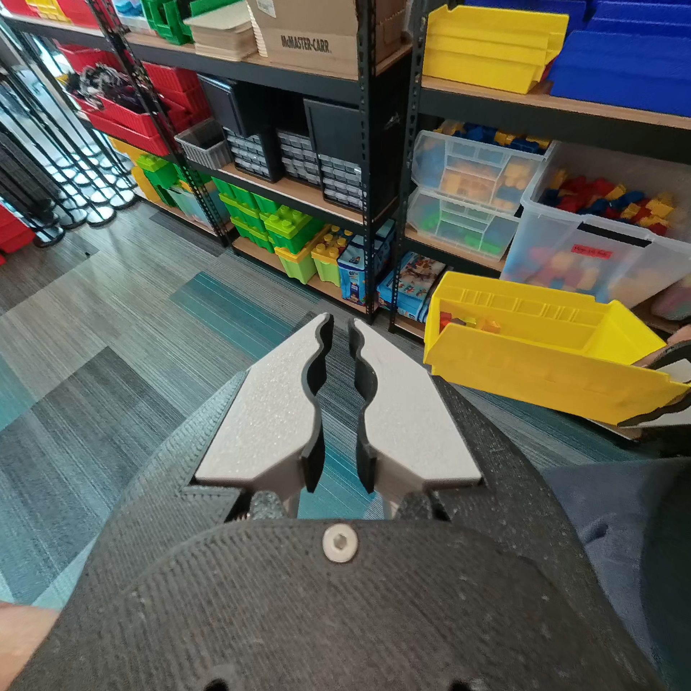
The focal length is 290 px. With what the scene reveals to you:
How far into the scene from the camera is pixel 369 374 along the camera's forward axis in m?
0.099

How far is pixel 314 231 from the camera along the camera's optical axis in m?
1.666

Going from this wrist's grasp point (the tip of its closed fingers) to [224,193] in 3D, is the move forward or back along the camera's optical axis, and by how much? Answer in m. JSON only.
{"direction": "forward", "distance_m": 1.692}

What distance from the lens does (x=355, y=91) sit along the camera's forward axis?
32.12 inches

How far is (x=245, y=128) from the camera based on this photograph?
3.755ft

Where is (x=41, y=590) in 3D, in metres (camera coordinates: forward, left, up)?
(1.213, 1.270, -1.023)

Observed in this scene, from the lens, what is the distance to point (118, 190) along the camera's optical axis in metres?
2.661

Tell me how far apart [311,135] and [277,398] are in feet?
3.975

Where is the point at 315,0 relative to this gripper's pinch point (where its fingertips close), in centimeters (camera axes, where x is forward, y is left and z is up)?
(53.7, 7.2, 80.5)

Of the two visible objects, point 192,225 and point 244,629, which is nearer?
point 244,629

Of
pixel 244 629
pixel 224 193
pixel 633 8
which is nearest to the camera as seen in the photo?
pixel 244 629

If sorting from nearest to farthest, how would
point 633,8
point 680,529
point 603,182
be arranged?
point 680,529, point 633,8, point 603,182

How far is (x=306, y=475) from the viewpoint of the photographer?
0.231 ft

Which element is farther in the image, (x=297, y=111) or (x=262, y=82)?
(x=297, y=111)

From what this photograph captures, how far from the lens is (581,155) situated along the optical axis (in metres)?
0.949

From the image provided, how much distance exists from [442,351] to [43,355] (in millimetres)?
2513

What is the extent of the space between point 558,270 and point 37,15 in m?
2.779

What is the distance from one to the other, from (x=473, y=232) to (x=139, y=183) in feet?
8.619

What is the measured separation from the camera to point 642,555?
0.376m

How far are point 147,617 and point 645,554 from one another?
22.71 inches

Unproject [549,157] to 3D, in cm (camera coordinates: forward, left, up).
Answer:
(72.9, -51.2, 47.3)

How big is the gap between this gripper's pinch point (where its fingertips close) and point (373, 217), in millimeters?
1131

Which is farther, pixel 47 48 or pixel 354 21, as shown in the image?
pixel 47 48

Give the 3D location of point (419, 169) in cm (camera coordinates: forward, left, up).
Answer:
(92.8, -23.6, 56.4)

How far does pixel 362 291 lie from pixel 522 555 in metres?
1.597

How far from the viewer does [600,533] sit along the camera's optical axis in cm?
45.2

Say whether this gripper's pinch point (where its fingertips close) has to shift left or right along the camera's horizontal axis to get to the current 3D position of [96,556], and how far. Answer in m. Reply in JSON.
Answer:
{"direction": "left", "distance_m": 0.044}
